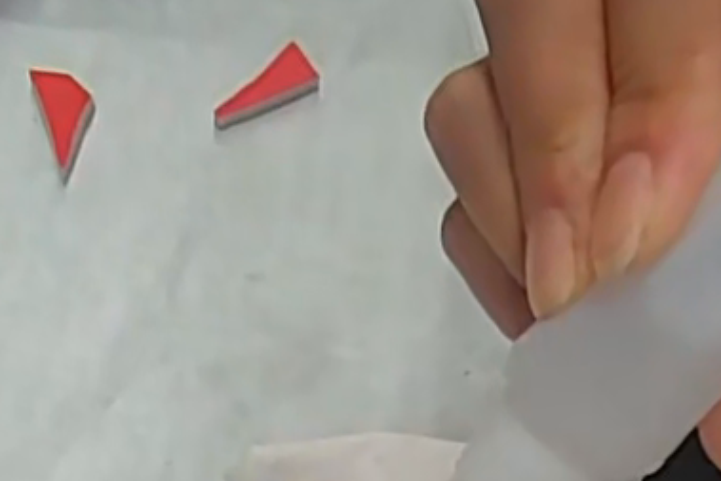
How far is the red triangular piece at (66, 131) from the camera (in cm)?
33.6
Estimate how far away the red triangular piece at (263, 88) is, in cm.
33.9
